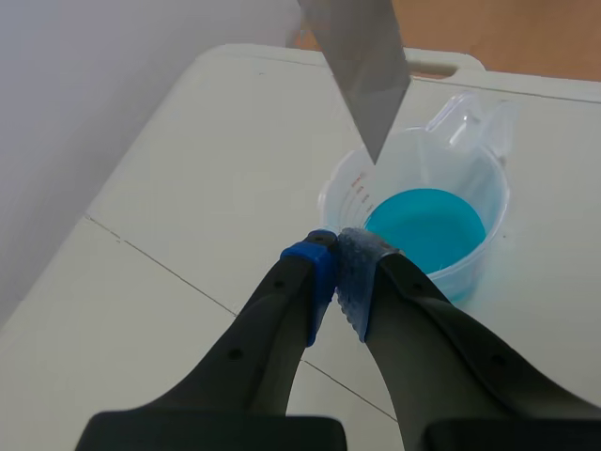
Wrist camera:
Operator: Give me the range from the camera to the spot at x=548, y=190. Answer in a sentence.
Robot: In camera coordinates, the spot at x=548, y=190 has a depth of 240 millimetres.
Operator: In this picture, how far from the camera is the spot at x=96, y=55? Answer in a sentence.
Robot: From the lens, the spot at x=96, y=55 is about 513 millimetres away.
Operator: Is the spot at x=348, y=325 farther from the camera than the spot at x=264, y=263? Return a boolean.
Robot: false
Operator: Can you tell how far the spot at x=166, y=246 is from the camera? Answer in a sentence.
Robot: Measured from the camera, the spot at x=166, y=246 is 357 millimetres away.
